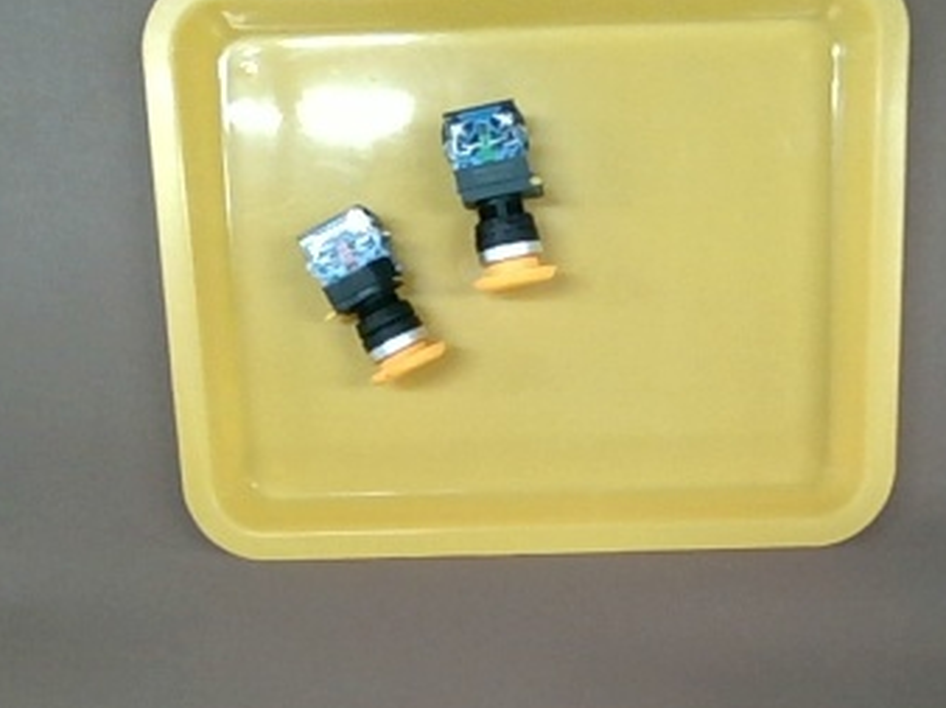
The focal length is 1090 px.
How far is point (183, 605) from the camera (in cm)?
54.6
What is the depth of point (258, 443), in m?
0.53
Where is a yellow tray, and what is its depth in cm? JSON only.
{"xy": [698, 390], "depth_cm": 52.5}
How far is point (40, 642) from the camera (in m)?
0.55
